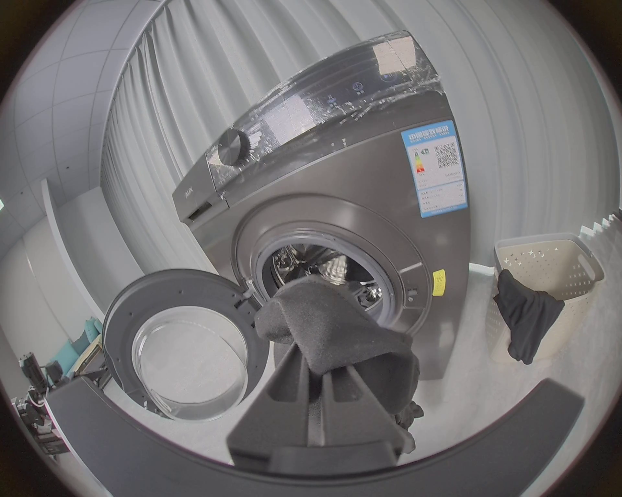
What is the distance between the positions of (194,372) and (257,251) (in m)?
0.38

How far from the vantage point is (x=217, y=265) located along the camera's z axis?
1.472 ft

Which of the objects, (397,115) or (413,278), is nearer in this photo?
(397,115)

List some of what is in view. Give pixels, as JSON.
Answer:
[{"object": "dark cloth", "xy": [526, 313]}]

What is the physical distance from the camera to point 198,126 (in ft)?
2.46

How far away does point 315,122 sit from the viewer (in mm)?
177

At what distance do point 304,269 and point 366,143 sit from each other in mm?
612

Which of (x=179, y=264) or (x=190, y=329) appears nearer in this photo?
(x=190, y=329)

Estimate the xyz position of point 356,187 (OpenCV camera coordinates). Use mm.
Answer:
(60, -81, 213)

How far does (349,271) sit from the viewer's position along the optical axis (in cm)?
66.6

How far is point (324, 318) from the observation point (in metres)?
0.08

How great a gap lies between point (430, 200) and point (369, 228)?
0.09 meters

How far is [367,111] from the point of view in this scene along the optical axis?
155mm

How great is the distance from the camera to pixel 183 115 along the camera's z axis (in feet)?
2.40

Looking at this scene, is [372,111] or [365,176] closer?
[372,111]

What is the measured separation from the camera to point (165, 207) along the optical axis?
3.879 feet

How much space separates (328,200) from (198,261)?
1546 mm

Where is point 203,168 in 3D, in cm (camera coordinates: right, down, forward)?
(-21.7, -16.0, 28.4)
